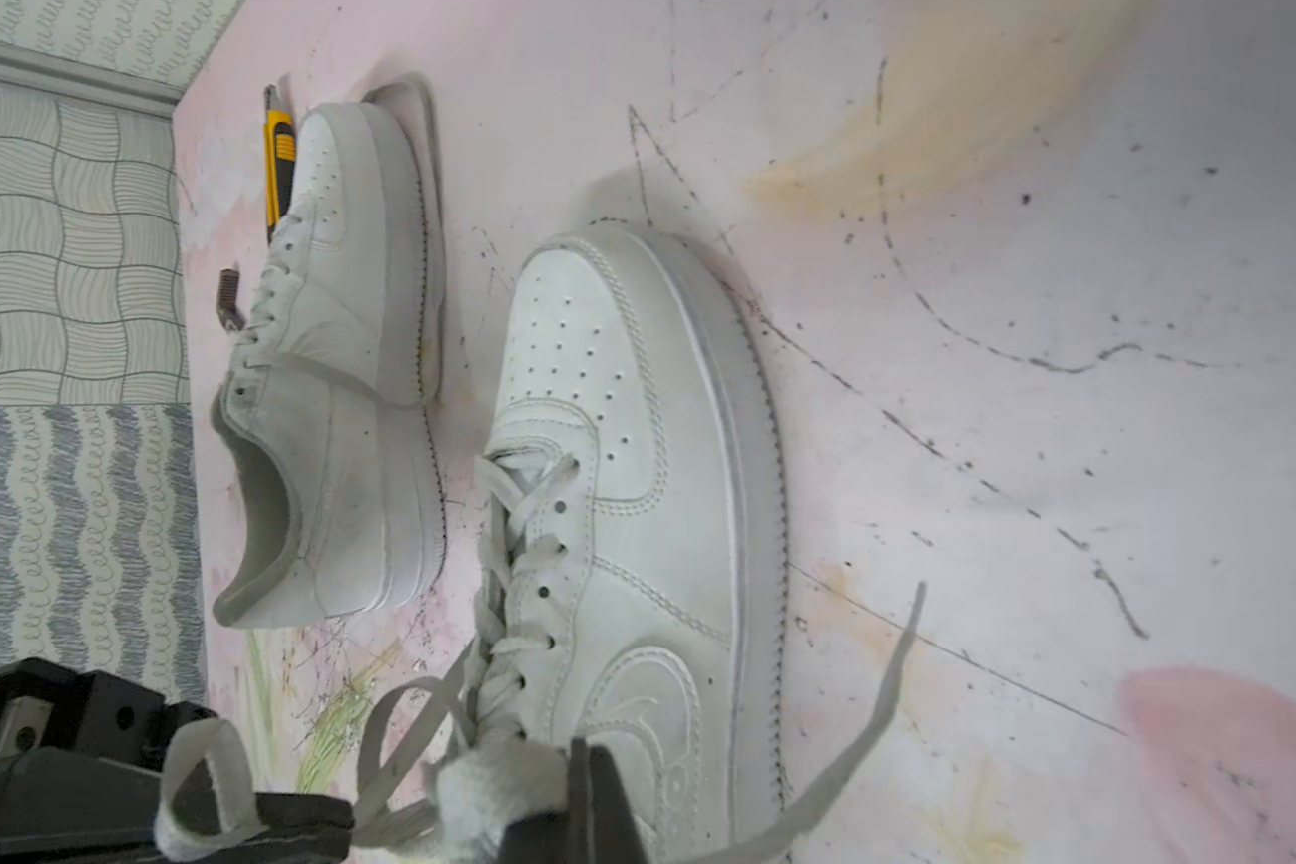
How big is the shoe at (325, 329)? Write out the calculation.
Physical size ≈ 26.4 cm
Endpoints: (323, 106), (329, 617)
Size in pixels = √((329 − 323)² + (617 − 106)²) = 511 px
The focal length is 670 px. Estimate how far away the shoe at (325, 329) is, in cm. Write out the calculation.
Distance = focal length × physical size ÷ size in pixels = 670 × 26.4 ÷ 511 = 34.6 cm
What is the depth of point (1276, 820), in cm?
15.0
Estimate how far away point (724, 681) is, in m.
0.21
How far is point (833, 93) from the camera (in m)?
0.22
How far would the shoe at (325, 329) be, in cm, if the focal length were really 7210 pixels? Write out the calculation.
Distance = focal length × physical size ÷ size in pixels = 7210 × 26.4 ÷ 511 = 372.5 cm
